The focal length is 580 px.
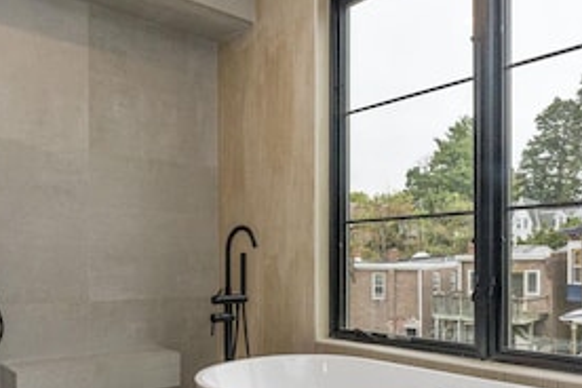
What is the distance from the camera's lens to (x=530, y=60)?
7.80 ft

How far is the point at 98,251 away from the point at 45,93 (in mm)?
879

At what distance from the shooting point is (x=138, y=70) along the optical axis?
354cm

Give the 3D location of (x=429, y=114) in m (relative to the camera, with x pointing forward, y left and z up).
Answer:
(2.75, -0.65, 0.36)

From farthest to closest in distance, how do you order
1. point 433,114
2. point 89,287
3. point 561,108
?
point 89,287, point 433,114, point 561,108

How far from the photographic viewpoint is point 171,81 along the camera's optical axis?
3675 millimetres

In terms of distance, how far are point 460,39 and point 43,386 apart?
254 centimetres

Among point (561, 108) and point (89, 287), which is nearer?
point (561, 108)

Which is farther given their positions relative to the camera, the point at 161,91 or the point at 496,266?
the point at 161,91

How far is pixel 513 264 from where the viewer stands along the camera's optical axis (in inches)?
91.4

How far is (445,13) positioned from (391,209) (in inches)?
36.8

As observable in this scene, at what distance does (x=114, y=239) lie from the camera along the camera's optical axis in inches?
132

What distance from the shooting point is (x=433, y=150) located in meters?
2.71

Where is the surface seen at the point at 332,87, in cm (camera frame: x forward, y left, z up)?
(320, -23, 56)

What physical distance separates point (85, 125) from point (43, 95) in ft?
0.82

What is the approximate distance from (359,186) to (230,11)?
129 centimetres

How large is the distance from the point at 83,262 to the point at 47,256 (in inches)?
7.6

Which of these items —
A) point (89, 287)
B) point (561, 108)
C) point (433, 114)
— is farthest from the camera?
point (89, 287)

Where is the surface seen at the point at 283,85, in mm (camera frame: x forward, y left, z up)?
(3379, 34, 597)

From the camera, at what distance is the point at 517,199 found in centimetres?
234

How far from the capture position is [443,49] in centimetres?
274

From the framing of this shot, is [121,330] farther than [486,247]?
Yes

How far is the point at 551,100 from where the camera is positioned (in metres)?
2.29
